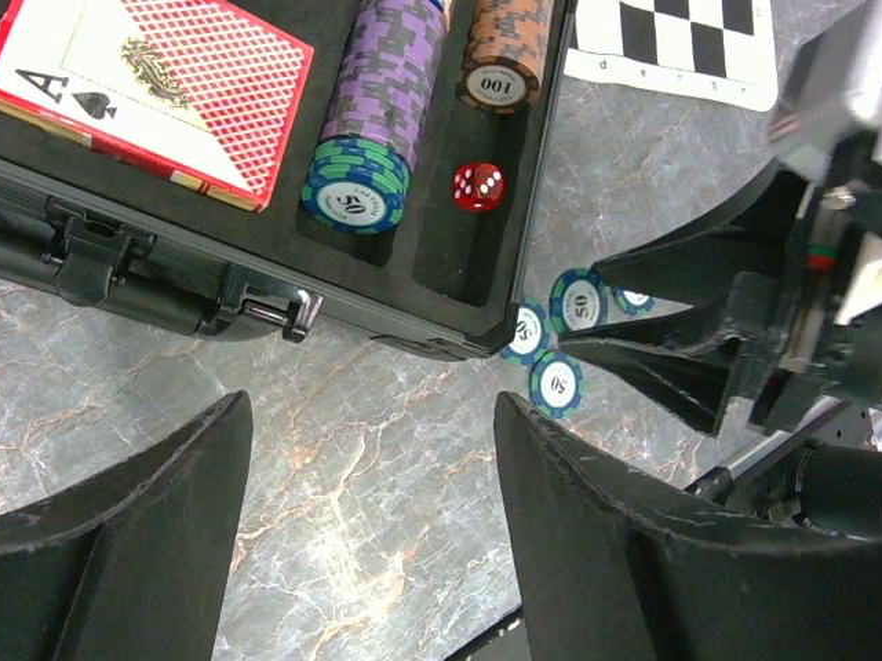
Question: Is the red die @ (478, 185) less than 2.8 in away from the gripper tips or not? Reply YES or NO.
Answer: NO

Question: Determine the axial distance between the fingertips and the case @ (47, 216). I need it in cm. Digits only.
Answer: 7.2

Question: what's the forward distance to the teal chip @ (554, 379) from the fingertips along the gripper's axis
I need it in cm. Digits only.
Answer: 12.0

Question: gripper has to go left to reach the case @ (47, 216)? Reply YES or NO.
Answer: YES

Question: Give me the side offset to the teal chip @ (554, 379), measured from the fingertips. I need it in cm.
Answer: right by 10.5

